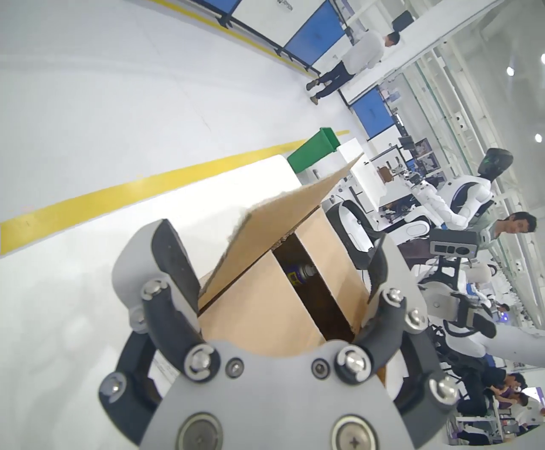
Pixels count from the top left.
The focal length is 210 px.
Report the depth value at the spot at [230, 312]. In this image, the depth of the spot at [230, 312] is roughly 0.17 metres.
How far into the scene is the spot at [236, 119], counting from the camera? Looking through the camera, the spot at [236, 119] is about 1.72 metres away.
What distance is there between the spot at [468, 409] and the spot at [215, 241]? Between the spot at [468, 409] and the spot at [215, 241], the distance is 4.31 metres.
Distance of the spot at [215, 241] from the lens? Looking through the camera, the spot at [215, 241] is about 0.38 metres away.
